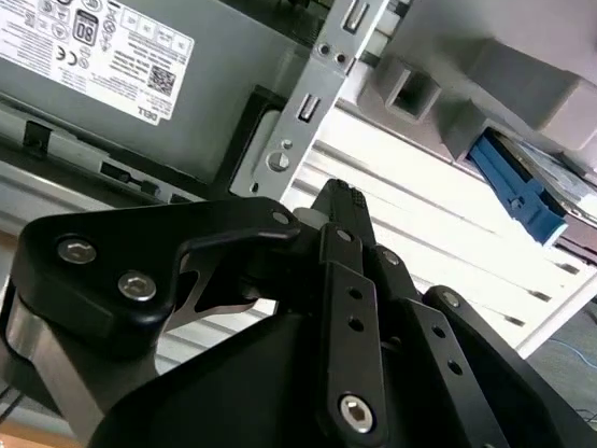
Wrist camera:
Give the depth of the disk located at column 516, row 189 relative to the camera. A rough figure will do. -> roughly 244 millimeters
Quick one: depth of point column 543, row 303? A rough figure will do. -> roughly 435 millimeters
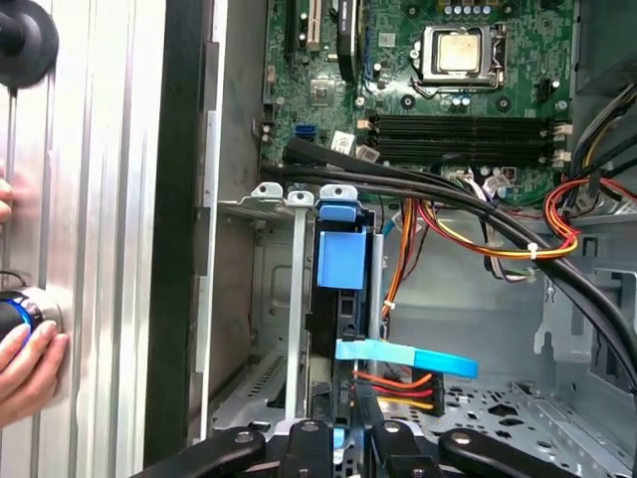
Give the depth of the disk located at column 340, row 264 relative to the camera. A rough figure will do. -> roughly 184 millimeters
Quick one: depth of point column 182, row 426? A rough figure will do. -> roughly 176 millimeters
